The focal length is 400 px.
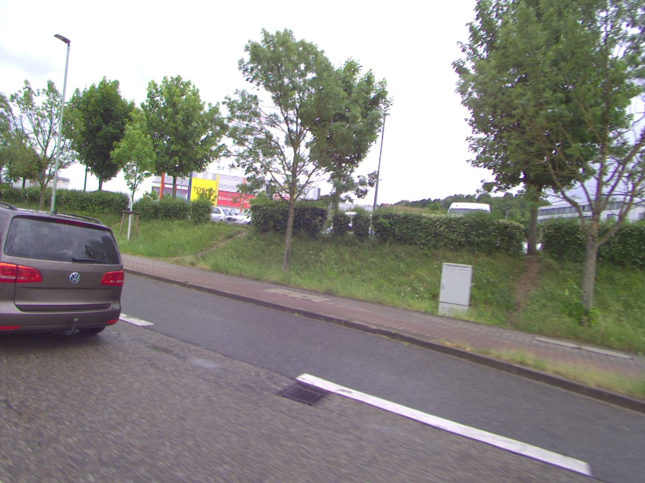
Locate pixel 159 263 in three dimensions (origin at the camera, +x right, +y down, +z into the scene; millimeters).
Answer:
(-6094, 809, 14539)

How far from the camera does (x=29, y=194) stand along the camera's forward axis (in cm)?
2921

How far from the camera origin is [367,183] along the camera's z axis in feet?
49.8

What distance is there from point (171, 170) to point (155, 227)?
4.72m

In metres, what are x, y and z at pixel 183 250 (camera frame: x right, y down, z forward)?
(-6.63, 0.42, 18.55)

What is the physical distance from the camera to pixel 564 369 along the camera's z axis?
6099 mm

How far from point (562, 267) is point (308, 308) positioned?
908 centimetres

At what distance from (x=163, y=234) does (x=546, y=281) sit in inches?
674

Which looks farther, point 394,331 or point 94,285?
point 394,331

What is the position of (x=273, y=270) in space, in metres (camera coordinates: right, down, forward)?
(-1.79, 1.01, 14.25)

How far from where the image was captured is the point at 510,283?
42.6ft

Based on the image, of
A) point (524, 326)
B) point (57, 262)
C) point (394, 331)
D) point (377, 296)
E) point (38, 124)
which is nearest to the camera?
point (57, 262)

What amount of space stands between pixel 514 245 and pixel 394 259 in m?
4.12

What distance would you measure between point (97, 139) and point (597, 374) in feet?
97.8

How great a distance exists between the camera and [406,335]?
7.37 m

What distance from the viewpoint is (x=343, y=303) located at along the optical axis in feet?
34.2

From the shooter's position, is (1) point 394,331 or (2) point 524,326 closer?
(1) point 394,331

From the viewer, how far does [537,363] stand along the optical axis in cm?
632

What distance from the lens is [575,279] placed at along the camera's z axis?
12.6 m

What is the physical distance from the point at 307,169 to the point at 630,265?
454 inches

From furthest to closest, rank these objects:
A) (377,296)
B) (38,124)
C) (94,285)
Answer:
(38,124) > (377,296) > (94,285)

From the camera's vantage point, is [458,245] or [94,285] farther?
[458,245]

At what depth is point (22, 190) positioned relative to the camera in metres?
31.4
